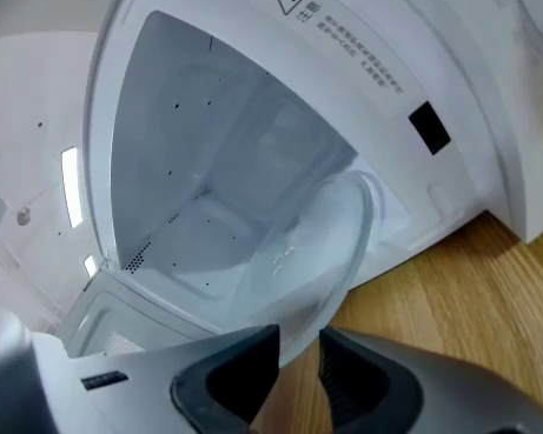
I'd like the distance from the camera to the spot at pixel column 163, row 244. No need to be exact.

27 centimetres

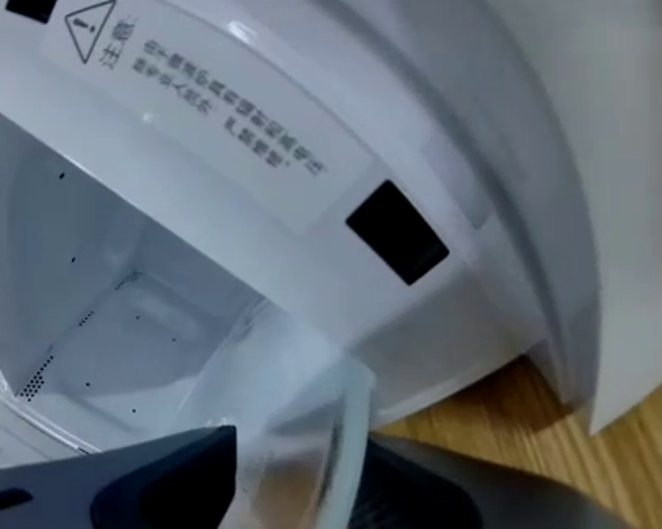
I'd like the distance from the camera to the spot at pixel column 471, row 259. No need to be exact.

6 centimetres

